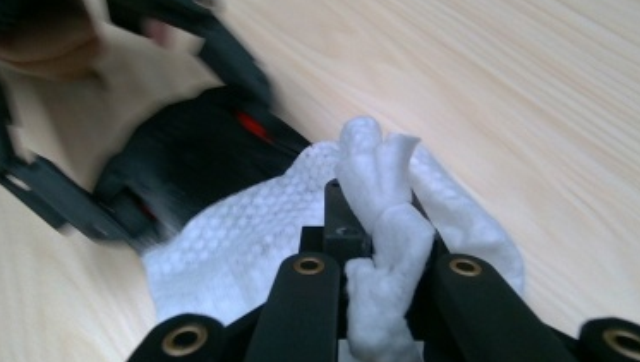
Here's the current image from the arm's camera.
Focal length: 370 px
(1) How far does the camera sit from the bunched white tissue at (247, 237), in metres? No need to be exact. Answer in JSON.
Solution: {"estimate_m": 0.10}
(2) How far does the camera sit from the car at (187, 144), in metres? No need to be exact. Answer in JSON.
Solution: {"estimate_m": 0.14}
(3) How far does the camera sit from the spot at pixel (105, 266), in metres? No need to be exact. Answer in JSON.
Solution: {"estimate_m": 0.15}
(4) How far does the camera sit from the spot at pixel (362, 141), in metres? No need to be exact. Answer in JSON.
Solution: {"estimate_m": 0.09}
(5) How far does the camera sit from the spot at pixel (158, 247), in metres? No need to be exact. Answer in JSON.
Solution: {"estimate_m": 0.13}
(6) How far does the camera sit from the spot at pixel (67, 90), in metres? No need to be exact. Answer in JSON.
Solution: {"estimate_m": 0.21}
